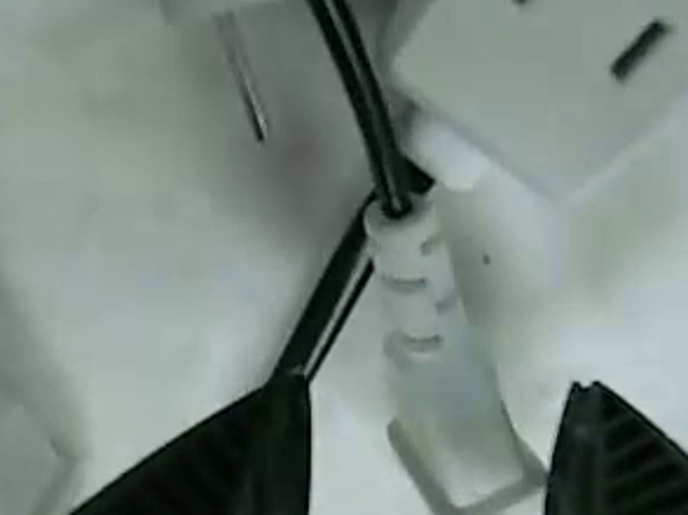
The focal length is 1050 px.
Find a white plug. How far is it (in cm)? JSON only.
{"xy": [478, 476], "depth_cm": 14.2}
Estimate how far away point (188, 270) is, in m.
0.152
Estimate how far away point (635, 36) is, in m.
0.110
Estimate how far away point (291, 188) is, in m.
0.145
